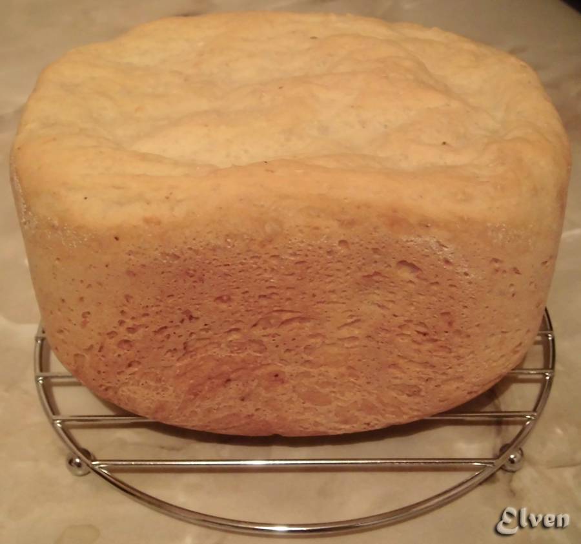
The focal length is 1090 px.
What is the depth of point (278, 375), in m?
0.370
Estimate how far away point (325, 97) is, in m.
0.384
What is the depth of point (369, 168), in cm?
35.0
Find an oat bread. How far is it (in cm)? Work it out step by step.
Position in the image: (290, 218)
Endpoints: (19, 214), (561, 221)
Apparent size = √((561 - 19)² + (221 - 214)²) = 542 px
True size ≈ 18.0 cm
Distance from the camera = focal length × true size / apparent size = 1090 × 18.0 / 542 = 36.2 cm
